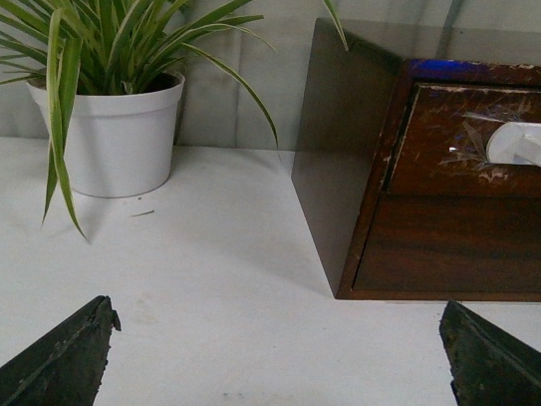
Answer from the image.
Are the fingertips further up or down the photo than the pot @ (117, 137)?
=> down
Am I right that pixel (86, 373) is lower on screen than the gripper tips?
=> yes
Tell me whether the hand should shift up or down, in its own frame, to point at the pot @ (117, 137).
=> down
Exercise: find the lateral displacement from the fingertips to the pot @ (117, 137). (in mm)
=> left 142 mm
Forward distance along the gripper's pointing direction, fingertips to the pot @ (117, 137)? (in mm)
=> 359 mm
